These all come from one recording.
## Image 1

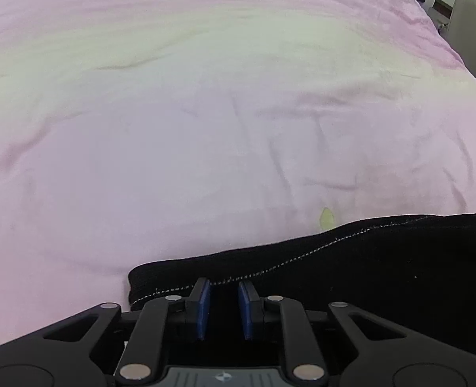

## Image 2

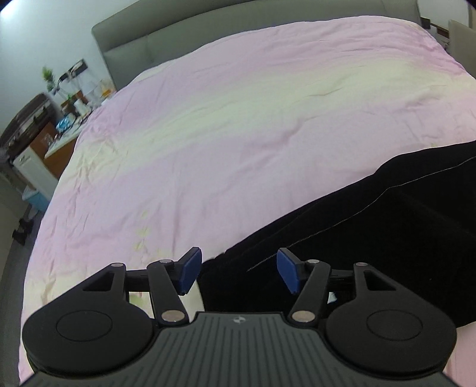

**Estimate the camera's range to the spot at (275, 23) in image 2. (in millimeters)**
782

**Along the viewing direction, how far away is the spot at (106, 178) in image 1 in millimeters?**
229

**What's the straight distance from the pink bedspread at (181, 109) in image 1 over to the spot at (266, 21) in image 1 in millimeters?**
241

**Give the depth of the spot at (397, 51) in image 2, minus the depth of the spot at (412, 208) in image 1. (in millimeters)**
241

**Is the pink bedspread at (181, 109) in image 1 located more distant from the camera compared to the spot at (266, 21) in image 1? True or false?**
false

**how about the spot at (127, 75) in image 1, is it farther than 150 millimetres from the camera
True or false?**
true

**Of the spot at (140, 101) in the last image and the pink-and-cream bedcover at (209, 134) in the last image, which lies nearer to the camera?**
pink-and-cream bedcover at (209, 134) in the last image

